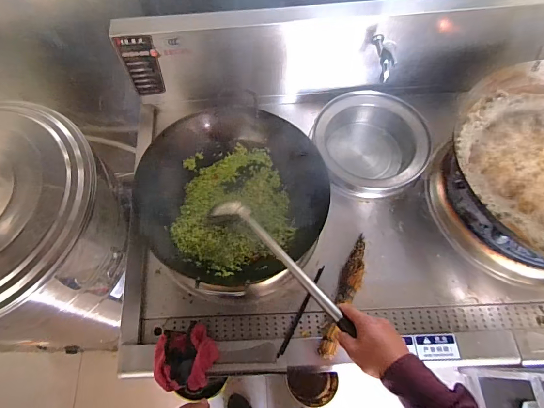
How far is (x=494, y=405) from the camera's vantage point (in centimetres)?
130.8

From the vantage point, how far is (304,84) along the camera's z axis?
4.495 feet

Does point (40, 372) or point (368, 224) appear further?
point (40, 372)

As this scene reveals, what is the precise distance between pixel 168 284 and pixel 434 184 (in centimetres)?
73.5

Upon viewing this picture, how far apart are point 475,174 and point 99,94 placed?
1171 millimetres

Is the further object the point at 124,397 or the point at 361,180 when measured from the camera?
the point at 124,397

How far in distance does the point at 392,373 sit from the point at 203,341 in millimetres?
394

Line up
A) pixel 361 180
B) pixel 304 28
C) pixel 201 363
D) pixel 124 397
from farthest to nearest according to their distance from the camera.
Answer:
pixel 124 397
pixel 304 28
pixel 361 180
pixel 201 363

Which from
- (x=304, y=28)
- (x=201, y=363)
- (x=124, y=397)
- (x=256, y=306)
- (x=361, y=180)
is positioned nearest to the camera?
(x=201, y=363)

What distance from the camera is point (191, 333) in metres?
0.733

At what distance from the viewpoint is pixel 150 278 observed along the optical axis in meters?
0.844

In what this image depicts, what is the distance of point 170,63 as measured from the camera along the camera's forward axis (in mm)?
1101

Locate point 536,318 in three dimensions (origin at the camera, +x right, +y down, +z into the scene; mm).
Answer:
(591, 257, 854)

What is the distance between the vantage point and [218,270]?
758 millimetres

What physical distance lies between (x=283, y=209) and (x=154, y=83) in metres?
0.491

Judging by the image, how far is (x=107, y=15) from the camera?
37.68 inches

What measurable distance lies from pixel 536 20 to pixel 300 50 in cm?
69.1

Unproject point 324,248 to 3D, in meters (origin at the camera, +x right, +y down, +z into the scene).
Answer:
(0.135, 0.116, 0.932)

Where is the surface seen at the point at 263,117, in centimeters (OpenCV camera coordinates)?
(-2.4, -21.3, 86.2)

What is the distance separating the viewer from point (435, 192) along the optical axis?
954 millimetres

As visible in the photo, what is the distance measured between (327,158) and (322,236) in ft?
0.688

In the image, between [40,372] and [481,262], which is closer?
[481,262]

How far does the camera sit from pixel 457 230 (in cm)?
91.6
